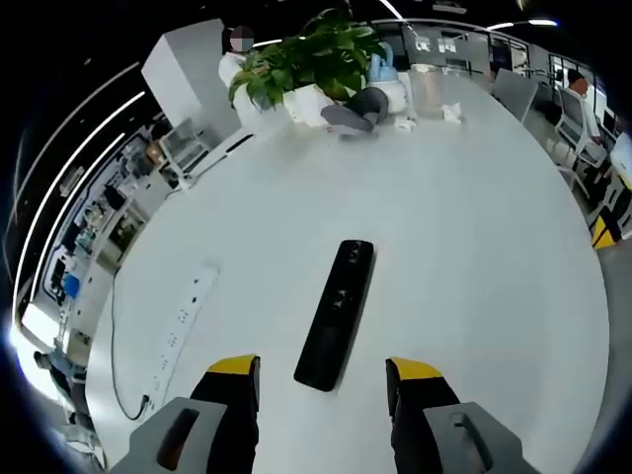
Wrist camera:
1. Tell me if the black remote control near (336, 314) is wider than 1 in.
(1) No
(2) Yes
2
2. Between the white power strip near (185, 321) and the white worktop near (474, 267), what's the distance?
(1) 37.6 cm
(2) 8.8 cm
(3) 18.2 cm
1
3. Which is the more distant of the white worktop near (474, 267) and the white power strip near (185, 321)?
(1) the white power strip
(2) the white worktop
1
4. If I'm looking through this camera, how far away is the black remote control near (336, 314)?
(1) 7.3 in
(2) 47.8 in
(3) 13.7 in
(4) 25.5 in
1
